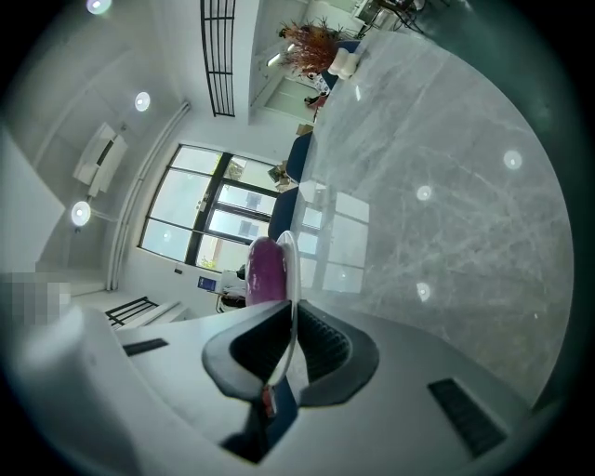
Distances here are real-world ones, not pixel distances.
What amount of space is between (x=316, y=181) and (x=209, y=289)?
3.970m

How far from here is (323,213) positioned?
32.7cm

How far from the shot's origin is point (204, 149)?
377.4cm

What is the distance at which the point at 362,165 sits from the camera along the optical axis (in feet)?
0.696

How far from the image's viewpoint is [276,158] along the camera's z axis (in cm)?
403.2

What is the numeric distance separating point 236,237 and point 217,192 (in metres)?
1.493

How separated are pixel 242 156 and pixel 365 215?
4.987 metres

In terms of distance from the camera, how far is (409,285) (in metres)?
0.098

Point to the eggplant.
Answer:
(264, 271)

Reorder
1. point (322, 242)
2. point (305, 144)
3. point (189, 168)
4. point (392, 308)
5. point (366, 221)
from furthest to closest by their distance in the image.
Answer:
point (189, 168) > point (305, 144) > point (322, 242) > point (366, 221) > point (392, 308)

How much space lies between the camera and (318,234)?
32.8cm

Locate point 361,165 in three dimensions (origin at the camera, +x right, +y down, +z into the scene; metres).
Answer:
(0.112, -0.121, 0.215)

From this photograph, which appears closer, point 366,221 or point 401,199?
point 401,199

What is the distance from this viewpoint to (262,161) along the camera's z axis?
414.7 cm

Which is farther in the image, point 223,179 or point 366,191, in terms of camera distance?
point 223,179

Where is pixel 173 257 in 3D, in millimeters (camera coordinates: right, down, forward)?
(-3470, 644, 3221)

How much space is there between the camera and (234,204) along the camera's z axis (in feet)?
12.882

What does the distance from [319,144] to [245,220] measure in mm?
3766
